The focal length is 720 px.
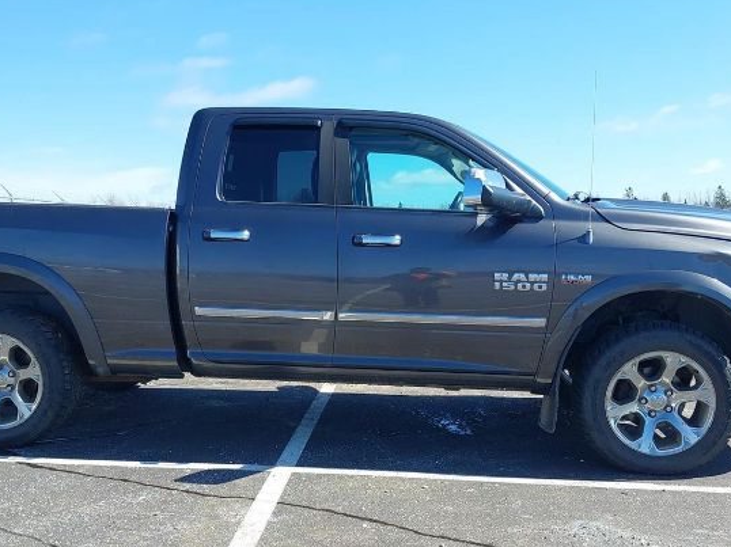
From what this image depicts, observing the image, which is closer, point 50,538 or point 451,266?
point 50,538

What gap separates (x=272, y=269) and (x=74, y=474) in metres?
1.68

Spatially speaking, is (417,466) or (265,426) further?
(265,426)

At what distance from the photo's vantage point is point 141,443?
470 cm

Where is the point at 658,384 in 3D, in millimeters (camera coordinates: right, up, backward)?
(1741, -670, -4387)

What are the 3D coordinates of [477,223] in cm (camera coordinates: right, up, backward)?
(66, 29, -440)

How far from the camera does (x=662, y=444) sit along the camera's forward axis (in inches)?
175

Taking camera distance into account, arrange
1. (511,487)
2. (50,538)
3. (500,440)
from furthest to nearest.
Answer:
1. (500,440)
2. (511,487)
3. (50,538)

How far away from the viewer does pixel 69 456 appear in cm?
438

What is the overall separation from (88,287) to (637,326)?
3.38 m

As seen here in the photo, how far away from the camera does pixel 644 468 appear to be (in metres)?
4.33

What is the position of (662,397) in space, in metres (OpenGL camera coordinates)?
(1.77, -0.74, -4.38)

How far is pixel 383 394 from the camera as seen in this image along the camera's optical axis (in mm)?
6324

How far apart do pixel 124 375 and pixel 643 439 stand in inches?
131

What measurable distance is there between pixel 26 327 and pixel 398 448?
2.53m

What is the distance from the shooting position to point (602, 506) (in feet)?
12.6

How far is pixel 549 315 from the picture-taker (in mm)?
4350

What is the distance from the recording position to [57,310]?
468 cm

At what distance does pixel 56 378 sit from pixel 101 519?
1.34 m

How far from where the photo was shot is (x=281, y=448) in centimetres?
463

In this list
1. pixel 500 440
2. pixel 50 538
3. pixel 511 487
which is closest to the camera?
pixel 50 538

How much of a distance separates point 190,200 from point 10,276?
1.32 meters
